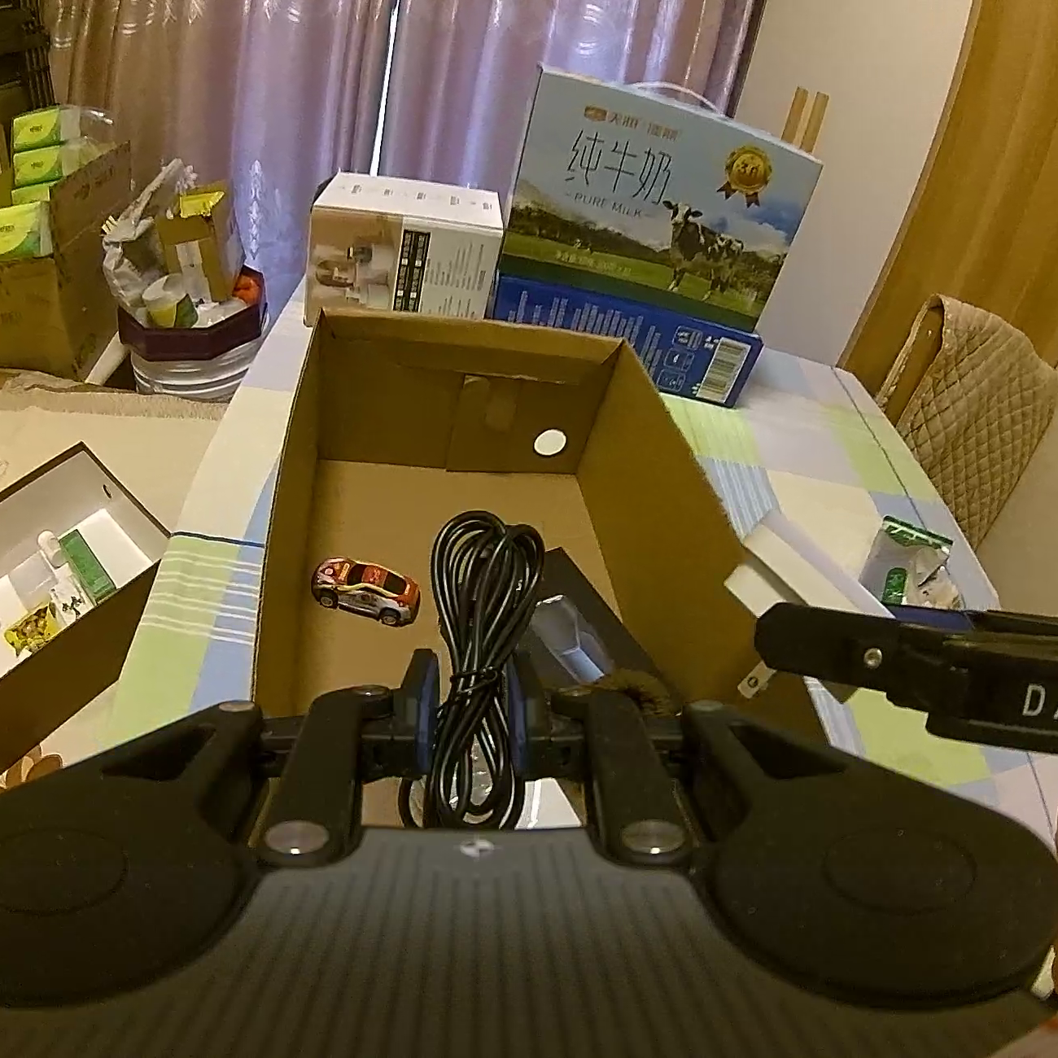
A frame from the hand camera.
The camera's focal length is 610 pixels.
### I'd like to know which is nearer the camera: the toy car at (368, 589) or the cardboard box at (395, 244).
toy car

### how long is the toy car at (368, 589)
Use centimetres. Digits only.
6.6

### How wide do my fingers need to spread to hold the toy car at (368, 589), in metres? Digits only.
0.030

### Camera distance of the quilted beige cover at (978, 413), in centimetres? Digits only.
74.1

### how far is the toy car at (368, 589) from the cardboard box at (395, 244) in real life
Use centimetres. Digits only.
34.4

